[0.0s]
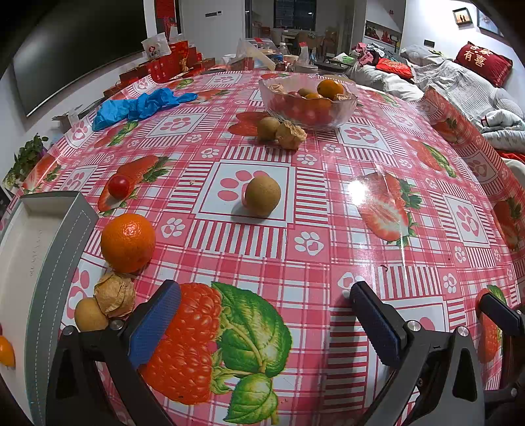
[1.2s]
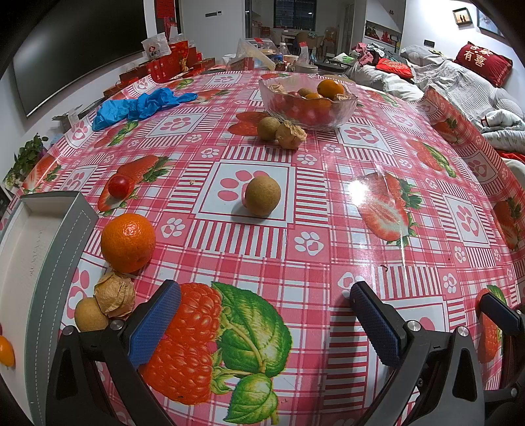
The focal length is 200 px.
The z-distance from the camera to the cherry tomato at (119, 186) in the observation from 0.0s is 15.0cm.
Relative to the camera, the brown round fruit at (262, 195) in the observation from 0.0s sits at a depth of 13.2cm.
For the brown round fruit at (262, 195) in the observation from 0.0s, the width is 2.5cm.
